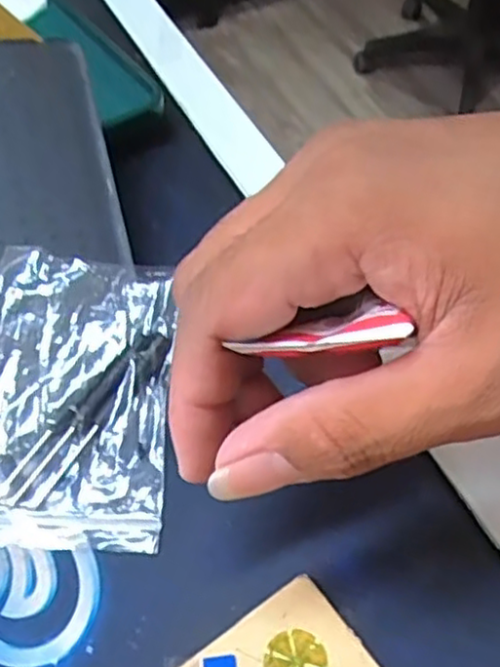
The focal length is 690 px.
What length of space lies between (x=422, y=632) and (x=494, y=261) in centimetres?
13.1

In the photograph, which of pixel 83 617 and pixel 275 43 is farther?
pixel 275 43

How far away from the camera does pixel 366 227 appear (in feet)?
0.487

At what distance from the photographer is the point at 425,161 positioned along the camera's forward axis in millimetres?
151

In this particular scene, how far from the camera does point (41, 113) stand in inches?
11.29

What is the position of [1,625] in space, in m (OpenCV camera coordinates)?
(-0.079, 0.093, 0.212)

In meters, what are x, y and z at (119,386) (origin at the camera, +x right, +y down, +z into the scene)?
(-0.047, 0.020, 0.251)

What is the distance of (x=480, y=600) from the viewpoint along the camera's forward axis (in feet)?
0.721

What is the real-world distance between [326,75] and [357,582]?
1.850 m

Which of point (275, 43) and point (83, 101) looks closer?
point (83, 101)

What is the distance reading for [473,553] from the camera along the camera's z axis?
0.750ft

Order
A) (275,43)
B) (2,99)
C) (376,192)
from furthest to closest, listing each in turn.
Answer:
(275,43), (2,99), (376,192)

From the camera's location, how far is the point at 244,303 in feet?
0.530

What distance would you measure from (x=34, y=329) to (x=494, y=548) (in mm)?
180

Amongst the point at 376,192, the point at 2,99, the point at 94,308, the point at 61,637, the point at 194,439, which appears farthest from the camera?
the point at 2,99

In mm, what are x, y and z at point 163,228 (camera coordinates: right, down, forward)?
(-38, -45, 308)

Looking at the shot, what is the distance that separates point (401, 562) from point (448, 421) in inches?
3.93

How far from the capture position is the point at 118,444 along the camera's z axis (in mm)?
245

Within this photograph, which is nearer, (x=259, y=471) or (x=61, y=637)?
(x=259, y=471)

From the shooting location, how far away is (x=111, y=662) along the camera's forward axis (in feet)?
0.679

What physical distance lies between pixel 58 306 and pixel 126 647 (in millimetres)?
121

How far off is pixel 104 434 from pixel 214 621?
3.00 inches

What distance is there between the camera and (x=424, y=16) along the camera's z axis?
208.9 centimetres
